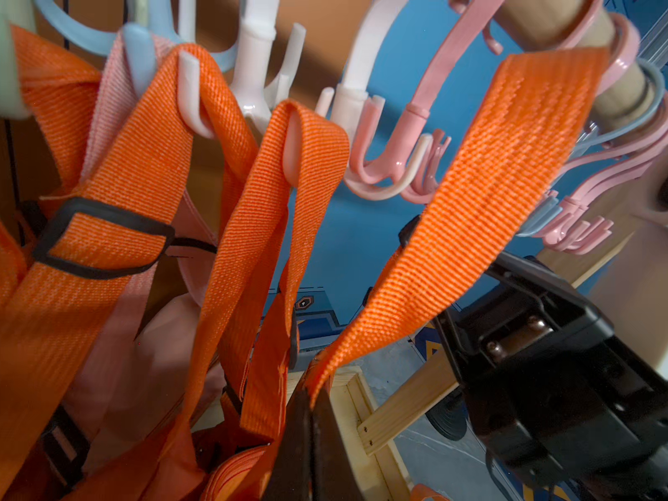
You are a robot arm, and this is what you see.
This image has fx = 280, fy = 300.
Of the orange strap @ [484, 196] and the point at [178, 174], nearest the camera position is the orange strap @ [484, 196].
Judging by eye, the point at [367, 187] is 142 millimetres from the camera.
In the comparison between the point at [115, 463] and the point at [472, 238], the closer to the camera is the point at [472, 238].
The distance from the orange strap @ [484, 196] to the point at [367, 187] is 74 millimetres.
From the viewpoint of this photo, the point at [614, 462] is 115 millimetres away.
The nearer to the camera, of the point at [644, 63] and the point at [573, 20], is the point at [573, 20].
Measured point to point, the point at [614, 462] and the point at [573, 20] are 166 millimetres apart.
